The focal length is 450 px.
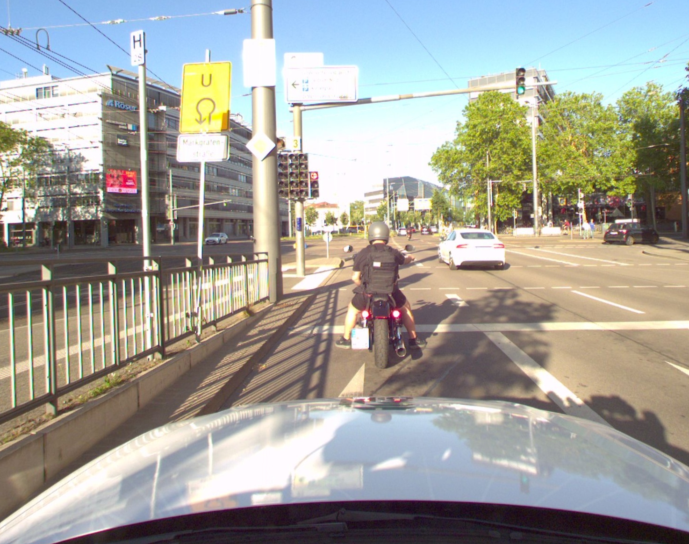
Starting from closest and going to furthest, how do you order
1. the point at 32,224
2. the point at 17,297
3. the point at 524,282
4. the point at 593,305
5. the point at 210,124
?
the point at 17,297, the point at 210,124, the point at 593,305, the point at 524,282, the point at 32,224

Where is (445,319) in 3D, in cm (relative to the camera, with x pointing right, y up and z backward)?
(166, -75, -741)

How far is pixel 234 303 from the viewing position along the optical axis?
6.64 m

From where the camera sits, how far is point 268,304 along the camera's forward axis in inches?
336

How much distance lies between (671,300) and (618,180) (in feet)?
186

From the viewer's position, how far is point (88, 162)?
6625 cm

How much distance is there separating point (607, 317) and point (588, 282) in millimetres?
4991

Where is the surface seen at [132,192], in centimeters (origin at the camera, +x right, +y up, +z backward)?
(-3110, 1183, -6817)

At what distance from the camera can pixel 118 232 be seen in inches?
2918

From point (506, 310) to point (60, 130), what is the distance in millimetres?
77125

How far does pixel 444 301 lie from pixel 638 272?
28.0 ft

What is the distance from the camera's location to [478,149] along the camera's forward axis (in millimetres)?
66207

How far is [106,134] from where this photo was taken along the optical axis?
6599cm

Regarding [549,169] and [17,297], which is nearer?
[17,297]

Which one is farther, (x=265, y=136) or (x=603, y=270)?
(x=603, y=270)

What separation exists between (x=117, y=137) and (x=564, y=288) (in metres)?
69.9

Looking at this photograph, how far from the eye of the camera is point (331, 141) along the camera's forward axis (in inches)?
824

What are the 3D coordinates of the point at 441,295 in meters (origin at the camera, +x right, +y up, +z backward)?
(2.17, -0.49, -9.98)

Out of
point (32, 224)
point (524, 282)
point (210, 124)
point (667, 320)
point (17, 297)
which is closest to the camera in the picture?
point (17, 297)

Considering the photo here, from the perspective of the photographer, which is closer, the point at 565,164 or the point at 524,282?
the point at 524,282

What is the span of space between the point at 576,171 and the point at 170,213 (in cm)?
5967

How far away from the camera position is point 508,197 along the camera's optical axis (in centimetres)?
5985

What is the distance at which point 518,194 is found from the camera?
70.6 meters
